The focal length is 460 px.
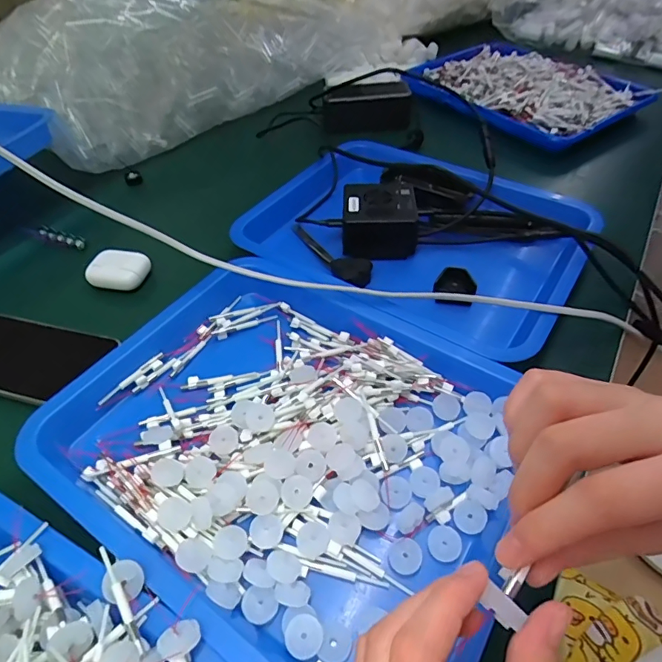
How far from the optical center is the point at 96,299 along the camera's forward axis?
1.550 feet

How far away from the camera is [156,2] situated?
61.5 cm

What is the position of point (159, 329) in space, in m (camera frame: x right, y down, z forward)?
(-0.150, -0.002, 0.402)

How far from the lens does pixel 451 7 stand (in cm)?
85.0

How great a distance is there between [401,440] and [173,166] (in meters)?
0.53

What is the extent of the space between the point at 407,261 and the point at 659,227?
1070 mm

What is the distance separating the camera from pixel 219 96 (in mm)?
670

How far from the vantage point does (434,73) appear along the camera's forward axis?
0.78 metres

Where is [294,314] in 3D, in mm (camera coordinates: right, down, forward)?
(-35, -16, 436)

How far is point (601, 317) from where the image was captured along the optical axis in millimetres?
400

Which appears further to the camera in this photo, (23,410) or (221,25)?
(221,25)

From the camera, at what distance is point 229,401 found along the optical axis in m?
0.37

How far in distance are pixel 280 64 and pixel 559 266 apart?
513 mm

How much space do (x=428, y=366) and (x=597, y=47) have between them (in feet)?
3.00

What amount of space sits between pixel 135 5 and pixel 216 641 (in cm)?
72.2

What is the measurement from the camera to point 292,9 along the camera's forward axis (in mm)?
702

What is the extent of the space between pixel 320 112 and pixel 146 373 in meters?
0.49

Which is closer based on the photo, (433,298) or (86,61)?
(433,298)

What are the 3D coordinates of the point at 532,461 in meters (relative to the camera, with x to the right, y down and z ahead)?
(0.077, 0.049, 0.174)

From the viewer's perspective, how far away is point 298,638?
0.26 meters

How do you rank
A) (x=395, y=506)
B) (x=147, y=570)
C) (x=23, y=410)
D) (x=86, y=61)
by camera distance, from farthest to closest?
(x=86, y=61)
(x=23, y=410)
(x=395, y=506)
(x=147, y=570)

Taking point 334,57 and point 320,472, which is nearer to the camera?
point 320,472

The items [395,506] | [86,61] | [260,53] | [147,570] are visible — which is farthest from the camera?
[260,53]
